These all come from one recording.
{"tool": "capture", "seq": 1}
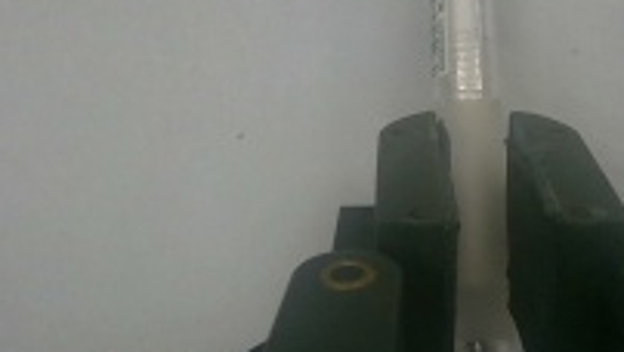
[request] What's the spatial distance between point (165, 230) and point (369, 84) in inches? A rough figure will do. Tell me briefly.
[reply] The distance is about 2 in.
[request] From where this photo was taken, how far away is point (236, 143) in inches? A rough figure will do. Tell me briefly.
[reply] 6 in.
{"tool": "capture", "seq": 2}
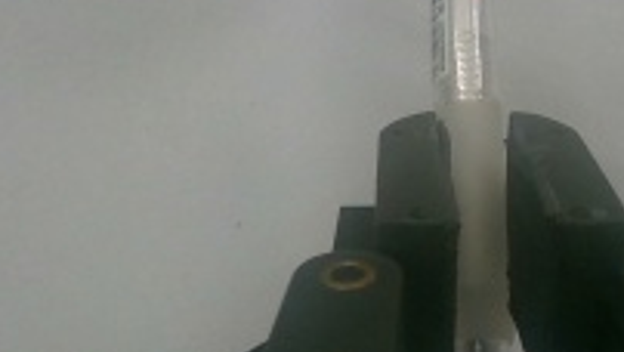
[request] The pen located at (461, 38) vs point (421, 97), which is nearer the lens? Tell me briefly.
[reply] The pen located at (461, 38), by the look of it.
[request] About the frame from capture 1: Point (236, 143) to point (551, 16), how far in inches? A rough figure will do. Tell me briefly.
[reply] Estimated: 3 in.
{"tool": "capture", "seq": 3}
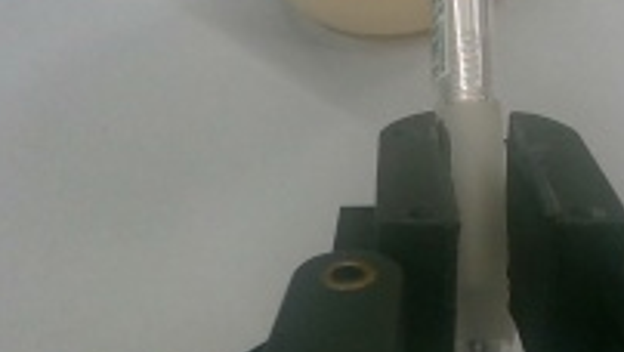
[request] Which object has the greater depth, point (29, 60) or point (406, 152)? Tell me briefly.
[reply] Point (29, 60) is more distant.
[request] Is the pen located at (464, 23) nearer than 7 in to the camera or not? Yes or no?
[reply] yes
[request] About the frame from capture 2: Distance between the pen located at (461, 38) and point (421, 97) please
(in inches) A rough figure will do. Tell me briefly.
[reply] They're about 3 in apart.
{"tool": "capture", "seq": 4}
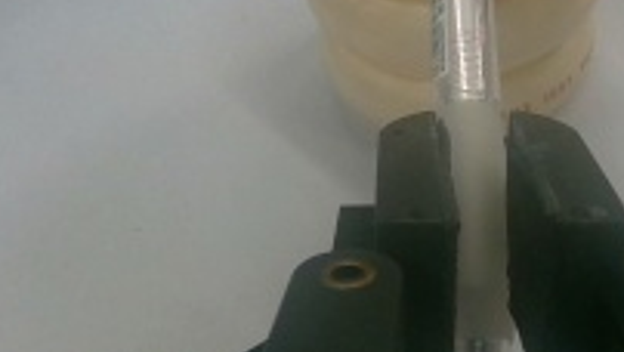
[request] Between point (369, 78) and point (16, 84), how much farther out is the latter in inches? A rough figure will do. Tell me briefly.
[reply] About 3 in further away.
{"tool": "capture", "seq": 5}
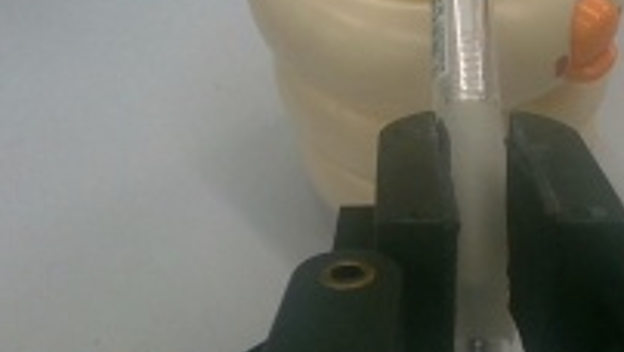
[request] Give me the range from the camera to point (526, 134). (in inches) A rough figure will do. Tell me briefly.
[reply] About 4 in from the camera.
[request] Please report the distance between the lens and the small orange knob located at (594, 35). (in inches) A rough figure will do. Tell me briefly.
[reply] Looks like 6 in.
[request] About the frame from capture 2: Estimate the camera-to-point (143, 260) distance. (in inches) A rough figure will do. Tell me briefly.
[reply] I'd estimate 7 in.
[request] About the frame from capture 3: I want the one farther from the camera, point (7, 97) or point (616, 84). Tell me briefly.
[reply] Point (7, 97) is the more distant one.
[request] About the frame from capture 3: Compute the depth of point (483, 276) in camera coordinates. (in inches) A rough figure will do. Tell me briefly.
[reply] The depth is 4 in.
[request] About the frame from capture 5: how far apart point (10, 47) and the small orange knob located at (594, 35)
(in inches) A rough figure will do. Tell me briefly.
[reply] Roughly 10 in in a straight line.
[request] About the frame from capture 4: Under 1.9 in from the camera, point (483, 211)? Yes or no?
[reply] no
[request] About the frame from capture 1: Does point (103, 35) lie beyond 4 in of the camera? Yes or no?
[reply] yes
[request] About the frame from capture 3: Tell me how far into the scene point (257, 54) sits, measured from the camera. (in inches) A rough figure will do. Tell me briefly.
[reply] Somewhere near 11 in.
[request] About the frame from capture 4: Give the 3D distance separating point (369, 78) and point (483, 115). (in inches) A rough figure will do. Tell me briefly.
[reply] Just about 5 in.
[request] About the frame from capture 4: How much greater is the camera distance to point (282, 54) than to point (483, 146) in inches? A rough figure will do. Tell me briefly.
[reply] I'd say 8 in.
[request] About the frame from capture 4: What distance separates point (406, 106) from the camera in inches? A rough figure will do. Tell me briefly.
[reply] Depth: 9 in.
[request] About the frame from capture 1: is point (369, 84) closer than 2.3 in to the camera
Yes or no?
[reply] no
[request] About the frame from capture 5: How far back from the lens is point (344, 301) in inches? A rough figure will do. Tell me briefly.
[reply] Estimated at 3 in.
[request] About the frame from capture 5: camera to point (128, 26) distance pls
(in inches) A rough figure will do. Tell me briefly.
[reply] 13 in from the camera.
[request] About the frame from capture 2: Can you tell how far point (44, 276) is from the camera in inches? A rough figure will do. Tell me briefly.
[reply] It's about 7 in away.
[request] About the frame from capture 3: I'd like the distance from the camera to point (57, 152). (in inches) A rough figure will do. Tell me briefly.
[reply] I'd say 10 in.
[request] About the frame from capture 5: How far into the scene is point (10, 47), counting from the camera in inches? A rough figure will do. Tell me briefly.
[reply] Estimated at 13 in.
